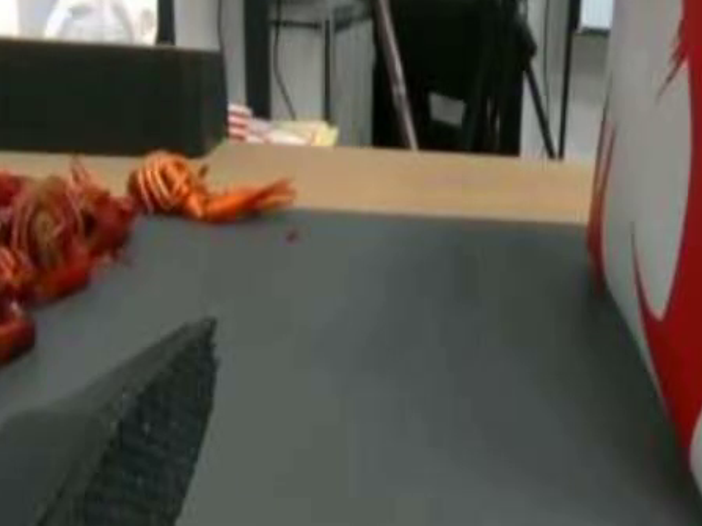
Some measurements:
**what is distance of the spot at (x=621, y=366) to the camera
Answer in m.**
About 0.348 m

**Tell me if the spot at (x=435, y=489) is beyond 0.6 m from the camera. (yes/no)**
No

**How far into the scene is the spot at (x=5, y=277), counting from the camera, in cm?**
About 39.4 cm

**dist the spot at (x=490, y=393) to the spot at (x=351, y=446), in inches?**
About 2.8 in

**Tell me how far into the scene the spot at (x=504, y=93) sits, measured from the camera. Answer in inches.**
About 94.7 in

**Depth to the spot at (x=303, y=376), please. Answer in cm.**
About 35.4 cm

